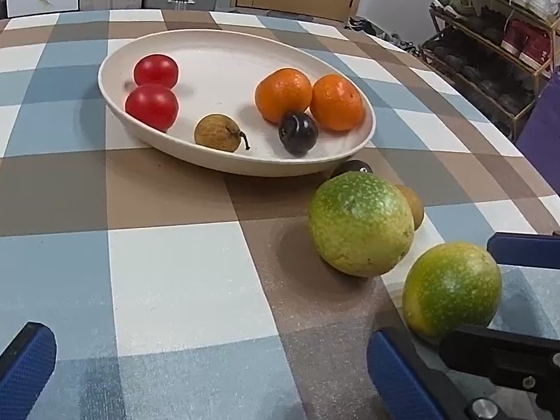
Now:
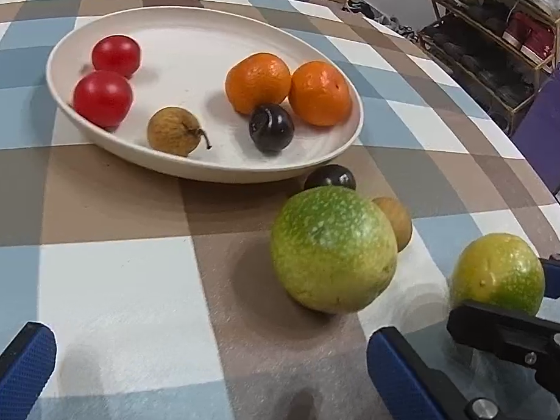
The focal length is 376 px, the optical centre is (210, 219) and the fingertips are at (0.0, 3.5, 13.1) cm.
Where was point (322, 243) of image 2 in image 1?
[353, 213]
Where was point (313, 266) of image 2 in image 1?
[348, 232]
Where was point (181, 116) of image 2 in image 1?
[224, 121]
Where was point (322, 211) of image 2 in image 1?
[352, 188]
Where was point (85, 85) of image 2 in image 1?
[136, 96]
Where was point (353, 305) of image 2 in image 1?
[381, 266]
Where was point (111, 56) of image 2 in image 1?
[151, 72]
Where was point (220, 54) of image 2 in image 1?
[245, 71]
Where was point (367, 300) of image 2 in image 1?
[392, 262]
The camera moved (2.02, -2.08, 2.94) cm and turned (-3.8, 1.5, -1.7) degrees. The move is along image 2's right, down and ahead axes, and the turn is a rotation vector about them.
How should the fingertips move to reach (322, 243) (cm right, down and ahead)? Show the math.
Match in image 1: (353, 213)
Lens distortion: small
Corrected for the turn = (353, 213) rotated by (3.8, -1.5, 1.7) degrees = (343, 192)
Disparity in y = 192 - 243 = -51 px
Pixels from centre = 192 - 219 = -27 px
Depth = (focal length · move down - pixels from centre · move ahead) / disparity = (376 · (-2.08) - (-27) · 2.94) / (-51) = (-782.08 - (-79.38)) / (-51) = -702.7 / (-51) = 13.8 cm
Right of the camera = (x - centre x) · depth / focal length = (322 - 210) · 13.8 / 376 = 4.1 cm
Down from the camera = (y - centre y) · depth / focal length = (243 - 219) · 13.8 / 376 = 0.9 cm
Offset = (right, down, depth) - fingertips = (4.1, 0.9, 13.8) - (0.0, 3.5, 13.1) = (4.1, -2.6, 0.7) cm
Is that point where the fingertips would close? no
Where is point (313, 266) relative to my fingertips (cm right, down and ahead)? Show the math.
Match in image 1: (348, 232)
Lens distortion: small
Corrected for the turn = (348, 232) rotated by (3.8, -1.5, 1.7) degrees = (337, 211)
Disparity in y = 211 - 266 = -55 px
Pixels from centre = 211 - 219 = -8 px
Depth = (focal length · move down - pixels from centre · move ahead) / disparity = (376 · (-2.08) - (-8) · 2.94) / (-55) = (-782.08 - (-23.52)) / (-55) = -758.56 / (-55) = 13.8 cm
Right of the camera = (x - centre x) · depth / focal length = (313 - 210) · 13.8 / 376 = 3.8 cm
Down from the camera = (y - centre y) · depth / focal length = (266 - 219) · 13.8 / 376 = 1.7 cm
Offset = (right, down, depth) - fingertips = (3.8, 1.7, 13.8) - (0.0, 3.5, 13.1) = (3.8, -1.8, 0.7) cm
Is that point where the fingertips would close? maybe
